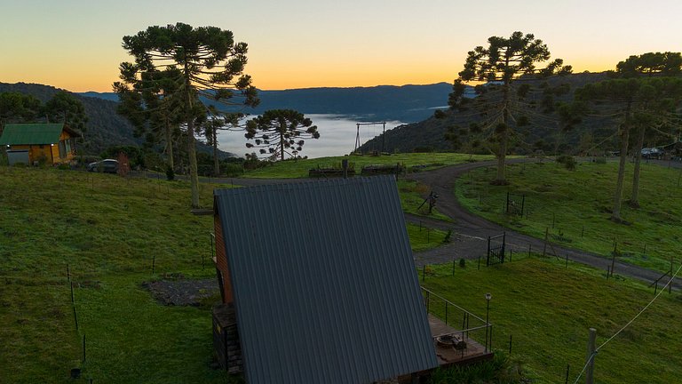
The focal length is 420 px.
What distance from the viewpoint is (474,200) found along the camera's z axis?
46.7 m

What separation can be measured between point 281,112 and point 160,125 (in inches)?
1085

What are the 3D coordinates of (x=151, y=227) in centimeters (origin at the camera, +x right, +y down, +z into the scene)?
(-1335, 247, 2984)

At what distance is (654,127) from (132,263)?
167 ft

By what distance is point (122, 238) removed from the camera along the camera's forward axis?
2697cm

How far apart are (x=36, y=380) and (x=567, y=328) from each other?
21595 millimetres

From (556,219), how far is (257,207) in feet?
123

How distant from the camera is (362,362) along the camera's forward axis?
39.4 feet

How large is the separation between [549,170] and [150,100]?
176ft

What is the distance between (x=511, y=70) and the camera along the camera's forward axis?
4856 centimetres

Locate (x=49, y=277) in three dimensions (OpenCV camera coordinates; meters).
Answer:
(-14.30, 4.20, 20.78)

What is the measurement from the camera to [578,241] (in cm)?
3600

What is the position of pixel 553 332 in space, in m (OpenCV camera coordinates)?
(9.94, 6.54, 19.81)

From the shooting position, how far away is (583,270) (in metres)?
28.9

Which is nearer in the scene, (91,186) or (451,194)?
(91,186)

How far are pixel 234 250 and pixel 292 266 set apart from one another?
1.76 m

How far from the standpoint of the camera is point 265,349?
1141 cm

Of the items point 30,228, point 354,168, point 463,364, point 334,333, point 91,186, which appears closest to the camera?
point 334,333

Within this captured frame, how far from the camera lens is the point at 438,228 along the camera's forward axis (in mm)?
37406

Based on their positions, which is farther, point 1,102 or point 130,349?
point 1,102

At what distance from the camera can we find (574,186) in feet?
176

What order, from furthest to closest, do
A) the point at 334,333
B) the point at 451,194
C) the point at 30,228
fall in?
1. the point at 451,194
2. the point at 30,228
3. the point at 334,333

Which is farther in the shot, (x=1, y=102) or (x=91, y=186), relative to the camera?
(x=1, y=102)
